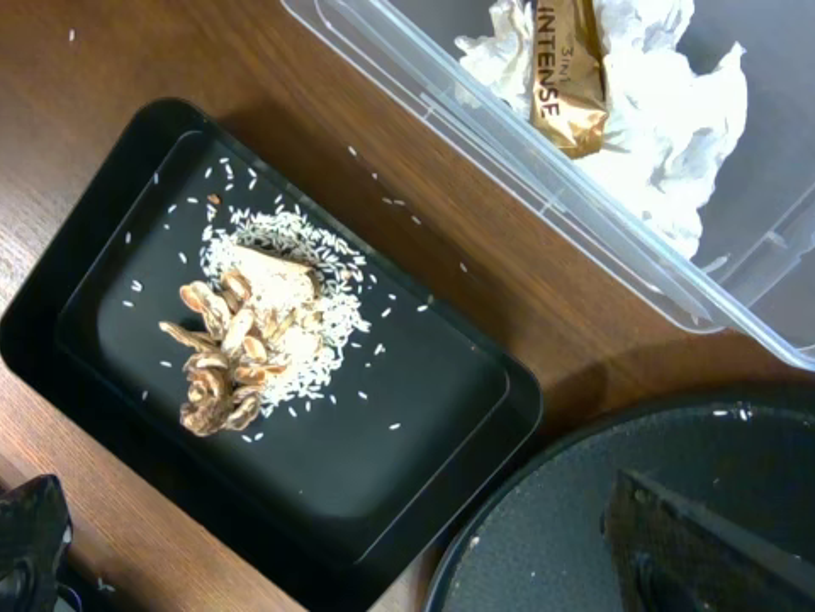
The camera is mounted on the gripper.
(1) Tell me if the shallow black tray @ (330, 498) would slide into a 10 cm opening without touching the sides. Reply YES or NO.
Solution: NO
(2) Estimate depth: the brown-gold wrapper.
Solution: roughly 27 cm
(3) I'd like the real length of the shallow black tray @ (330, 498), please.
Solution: roughly 28 cm
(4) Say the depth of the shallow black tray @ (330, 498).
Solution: roughly 35 cm
